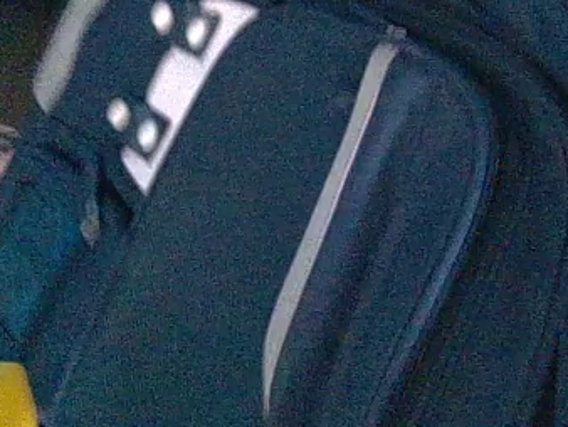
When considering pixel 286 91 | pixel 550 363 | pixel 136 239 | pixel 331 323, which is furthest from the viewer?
pixel 136 239

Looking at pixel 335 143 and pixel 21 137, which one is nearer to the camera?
pixel 335 143

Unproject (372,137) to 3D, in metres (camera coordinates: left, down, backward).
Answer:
(-0.031, -0.027, -0.228)

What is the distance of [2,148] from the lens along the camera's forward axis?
622 mm

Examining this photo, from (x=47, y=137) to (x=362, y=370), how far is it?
0.28 metres

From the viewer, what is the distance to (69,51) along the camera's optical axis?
1.365ft

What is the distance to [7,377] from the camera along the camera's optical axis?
0.09m

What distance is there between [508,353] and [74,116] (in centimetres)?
29.3

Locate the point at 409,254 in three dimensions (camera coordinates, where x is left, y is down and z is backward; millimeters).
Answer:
(-39, 13, -207)

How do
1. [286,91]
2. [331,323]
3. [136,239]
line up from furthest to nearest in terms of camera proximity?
1. [136,239]
2. [286,91]
3. [331,323]

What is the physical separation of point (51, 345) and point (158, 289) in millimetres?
110

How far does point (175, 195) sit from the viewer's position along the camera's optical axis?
0.30m

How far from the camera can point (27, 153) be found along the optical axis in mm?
431

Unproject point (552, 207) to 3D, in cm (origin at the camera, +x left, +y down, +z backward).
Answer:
(-8.0, -0.2, -19.2)

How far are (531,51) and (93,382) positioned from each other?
23.6 centimetres

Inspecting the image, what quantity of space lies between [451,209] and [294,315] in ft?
0.22

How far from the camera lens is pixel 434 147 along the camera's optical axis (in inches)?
8.25

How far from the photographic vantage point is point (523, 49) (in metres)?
0.21

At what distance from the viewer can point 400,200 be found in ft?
0.70

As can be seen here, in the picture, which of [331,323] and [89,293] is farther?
[89,293]

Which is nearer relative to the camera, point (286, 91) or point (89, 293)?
point (286, 91)

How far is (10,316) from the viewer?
404 mm
